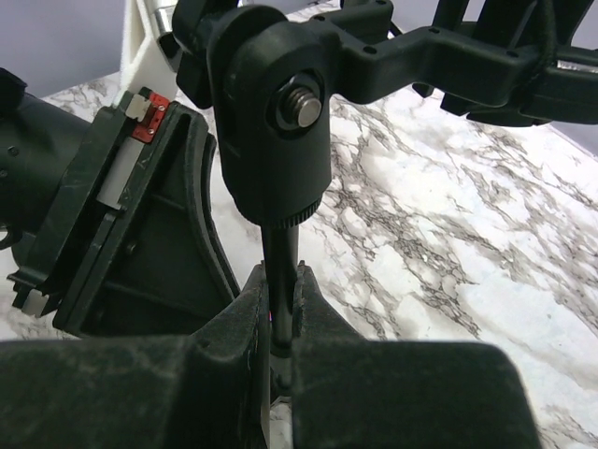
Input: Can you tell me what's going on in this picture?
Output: Dark gripper jaws are closed around or in front of a slim black upright part of some black jointed equipment, with a white and gray veined surface behind it.
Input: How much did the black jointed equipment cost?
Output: I can't tell its price from the photo.
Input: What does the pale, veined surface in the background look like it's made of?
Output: Marble or a marble-patterned material
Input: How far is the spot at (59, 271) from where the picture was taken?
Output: Around 137 millimeters.
